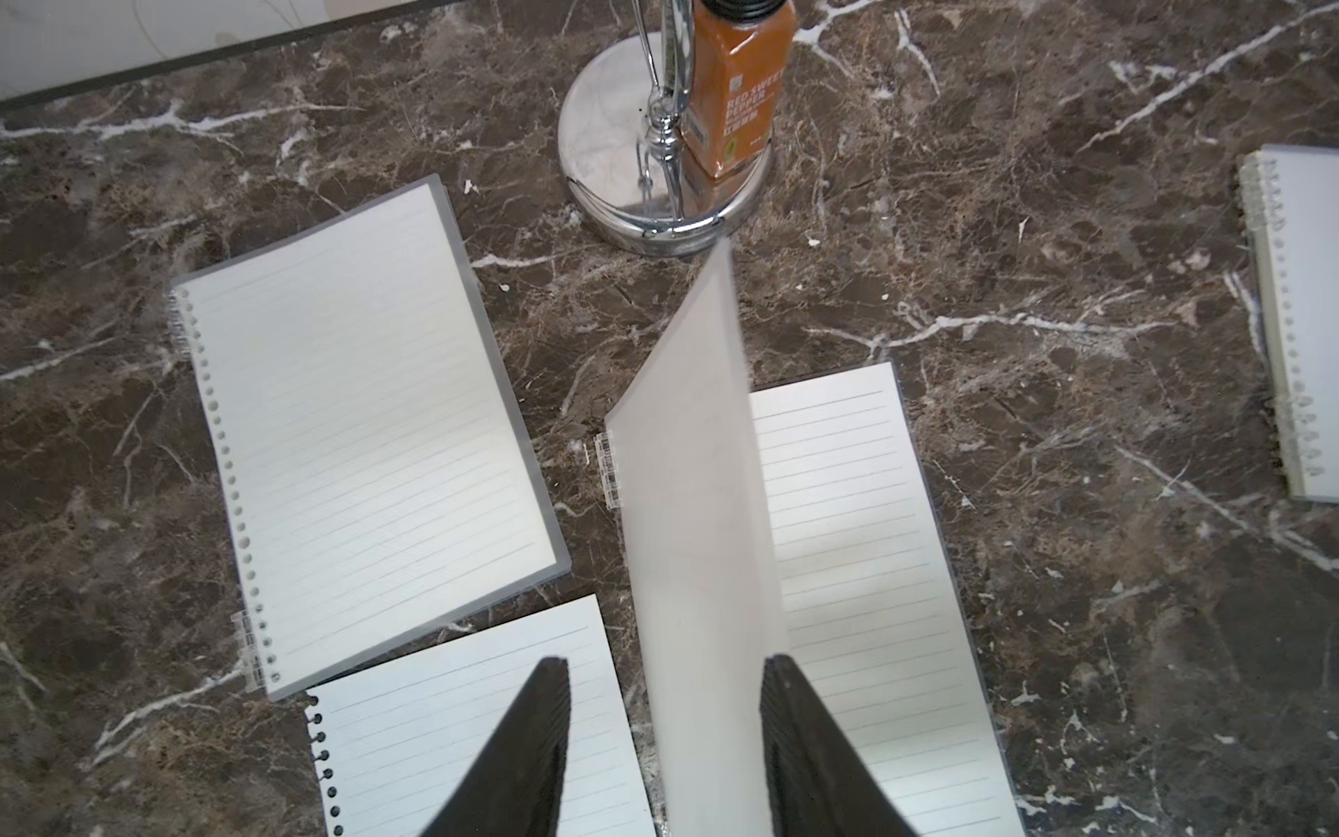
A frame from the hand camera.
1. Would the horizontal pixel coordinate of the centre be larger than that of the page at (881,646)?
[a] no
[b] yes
[a] no
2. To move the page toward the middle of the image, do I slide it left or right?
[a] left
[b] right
[a] left
